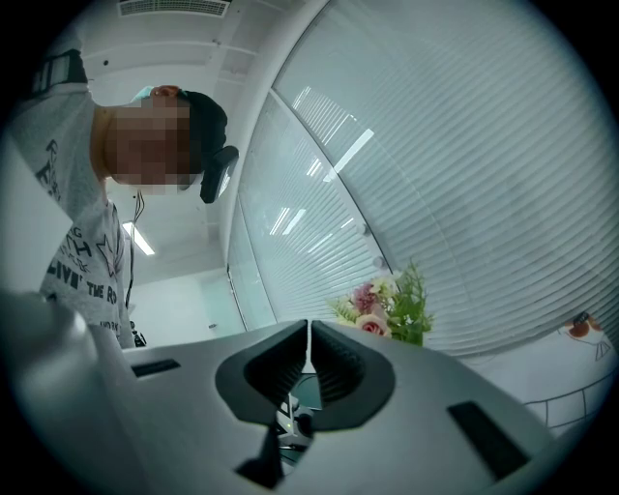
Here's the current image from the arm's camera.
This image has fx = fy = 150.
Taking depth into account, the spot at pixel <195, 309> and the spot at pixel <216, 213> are 2.59 m apart.
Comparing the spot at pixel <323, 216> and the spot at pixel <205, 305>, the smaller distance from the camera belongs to the spot at pixel <323, 216>.
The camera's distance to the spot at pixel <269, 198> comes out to 0.94 m.
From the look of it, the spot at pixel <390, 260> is 0.38 m from the camera.
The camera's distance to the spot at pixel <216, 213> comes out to 3.15 m.
